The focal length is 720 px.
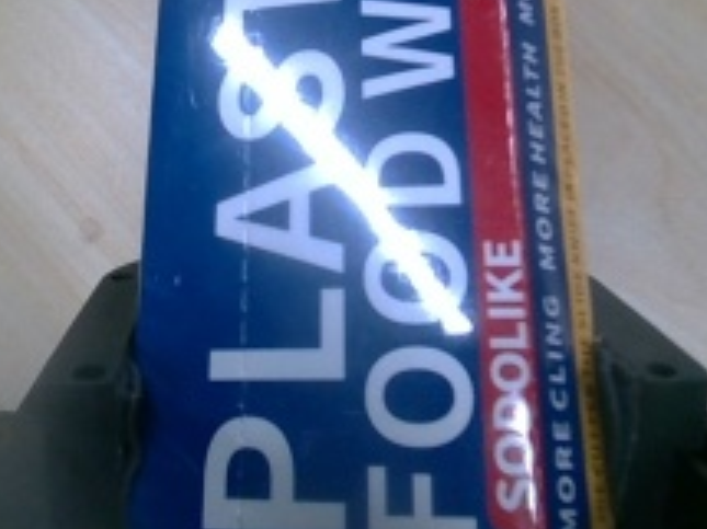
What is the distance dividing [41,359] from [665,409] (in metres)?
0.136

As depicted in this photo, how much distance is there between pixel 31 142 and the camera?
0.566ft

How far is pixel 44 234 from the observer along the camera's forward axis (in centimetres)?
16.7

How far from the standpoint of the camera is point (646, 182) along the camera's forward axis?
6.53 inches

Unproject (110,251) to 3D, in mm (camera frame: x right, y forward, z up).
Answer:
(-58, 165, 3)

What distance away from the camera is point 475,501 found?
66 millimetres

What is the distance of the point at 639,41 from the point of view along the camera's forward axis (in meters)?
0.174

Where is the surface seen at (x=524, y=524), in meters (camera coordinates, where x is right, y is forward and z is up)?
(0.015, 0.066, -0.023)

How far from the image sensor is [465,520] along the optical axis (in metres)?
0.065

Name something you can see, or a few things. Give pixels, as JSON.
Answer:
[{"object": "box", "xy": [353, 284]}]

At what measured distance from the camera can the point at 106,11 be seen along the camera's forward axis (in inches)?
7.11

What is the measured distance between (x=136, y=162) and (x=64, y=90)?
0.095 feet

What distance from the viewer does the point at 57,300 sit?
16.3 centimetres
